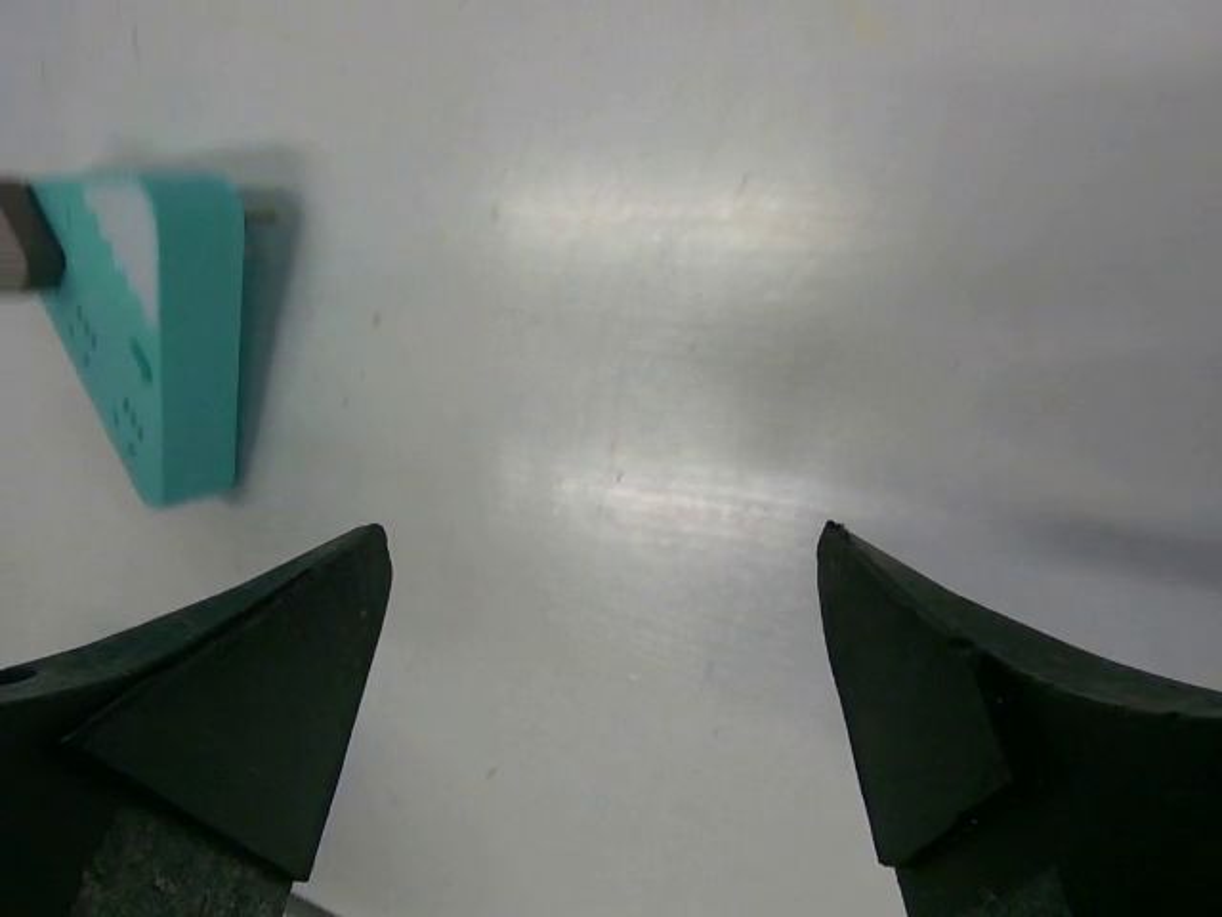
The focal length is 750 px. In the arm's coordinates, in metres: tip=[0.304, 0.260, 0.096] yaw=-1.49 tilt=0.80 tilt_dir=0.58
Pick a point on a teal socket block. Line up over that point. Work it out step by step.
Teal socket block: at (146, 304)
Going straight down, the gripper lands at: (741, 465)
Offset right in the image: about -0.203 m
Offset up in the image: about 0.049 m
Image right, in the arm's axes = (cos(yaw), sin(yaw)) = (cos(-1.49), sin(-1.49)) = (0.081, -0.997)
Image up, in the arm's axes = (-sin(yaw), cos(yaw)) = (0.997, 0.081)
Move = offset right * image right + offset up * image up = -0.203 * (0.081, -0.997) + 0.049 * (0.997, 0.081) = (0.032, 0.206) m
Target = tip + move = (0.304, 0.260) + (0.032, 0.206) = (0.336, 0.466) m
Length of the move = sqrt(0.032^2 + 0.206^2) = 0.208 m
Lined up to begin with (within 0.02 m)? 0.208 >= 0.02, so no
